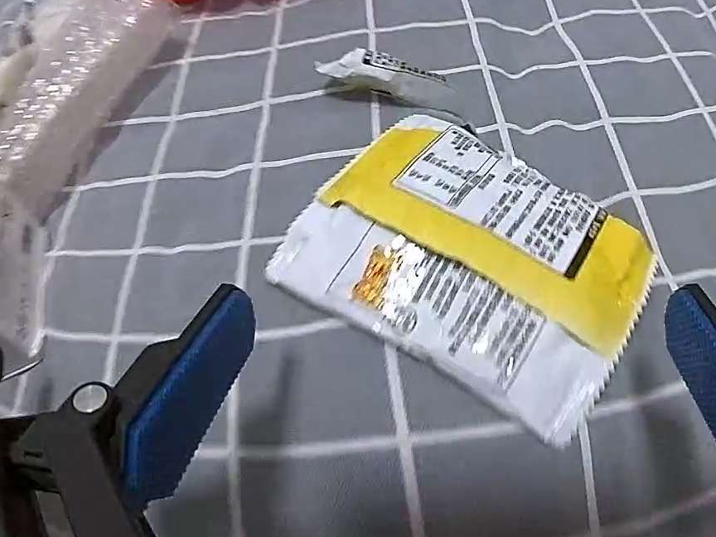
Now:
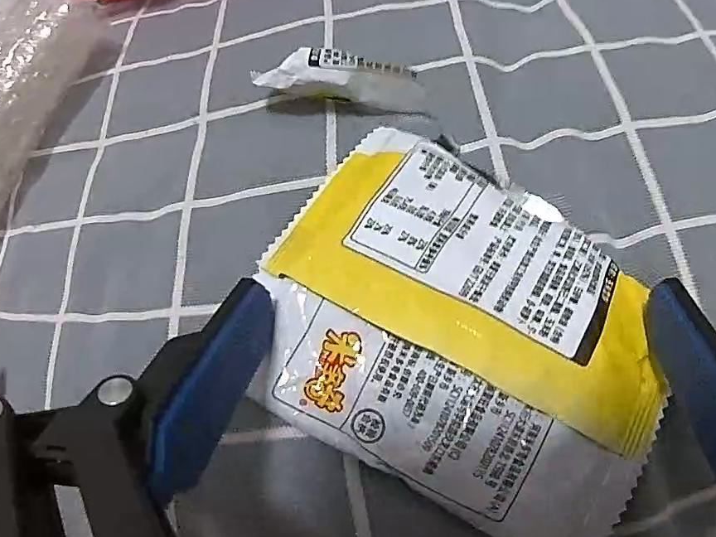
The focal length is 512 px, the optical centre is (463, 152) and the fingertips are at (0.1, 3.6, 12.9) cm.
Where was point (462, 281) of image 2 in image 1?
[482, 216]
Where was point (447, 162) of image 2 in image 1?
[471, 140]
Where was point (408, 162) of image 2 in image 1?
[442, 137]
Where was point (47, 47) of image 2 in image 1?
[130, 34]
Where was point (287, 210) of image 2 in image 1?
[341, 170]
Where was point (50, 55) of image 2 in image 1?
[132, 41]
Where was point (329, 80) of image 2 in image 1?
[377, 76]
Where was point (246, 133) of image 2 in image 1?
[304, 115]
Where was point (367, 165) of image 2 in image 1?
[406, 136]
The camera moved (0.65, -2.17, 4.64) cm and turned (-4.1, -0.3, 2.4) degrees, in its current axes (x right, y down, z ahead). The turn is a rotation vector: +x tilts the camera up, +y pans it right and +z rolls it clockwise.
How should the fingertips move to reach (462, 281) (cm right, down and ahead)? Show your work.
In image 1: (482, 216)
Lens distortion: small
Without the rotation = (482, 216) rotated by (4.1, 0.3, -2.4) degrees = (486, 178)
Parallax in y = 178 − 281 = -103 px
Pixels from centre = 178 − 152 = 26 px
Depth = (focal length × move down − pixels from centre × move ahead) ÷ parallax = (512 × (-2.17) − 26 × 4.64) ÷ (-103) = (-1111.04 − 120.64) ÷ (-103) = -1231.68 ÷ (-103) = 12.0 cm
Right of the camera = (x − centre x) × depth ÷ focal length = (462 − 463) × 12.0 ÷ 512 = 0.0 cm
Down from the camera = (y − centre y) × depth ÷ focal length = (281 − 152) × 12.0 ÷ 512 = 3.0 cm
From the fingertips = (right, down, depth) − fingertips = (0.0, 3.0, 12.0) − (0.1, 3.6, 12.9) = (-0.1, -0.6, -0.9) cm
Between the fingers? yes
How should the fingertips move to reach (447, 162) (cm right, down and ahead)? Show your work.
In image 1: (471, 140)
Lens distortion: small
Without the rotation = (471, 140) rotated by (4.1, 0.3, -2.4) degrees = (472, 103)
Parallax in y = 103 − 162 = -59 px
Pixels from centre = 103 − 152 = -49 px
Depth = (focal length × move down − pixels from centre × move ahead) ÷ parallax = (512 × (-2.17) − (-49) × 4.64) ÷ (-59) = (-1111.04 − (-227.36)) ÷ (-59) = -883.68 ÷ (-59) = 15.0 cm
Right of the camera = (x − centre x) × depth ÷ focal length = (447 − 463) × 15.0 ÷ 512 = -0.5 cm
Down from the camera = (y − centre y) × depth ÷ focal length = (162 − 152) × 15.0 ÷ 512 = 0.3 cm
From the fingertips = (right, down, depth) − fingertips = (-0.5, 0.3, 15.0) − (0.1, 3.6, 12.9) = (-0.6, -3.3, 2.1) cm
Between the fingers? no
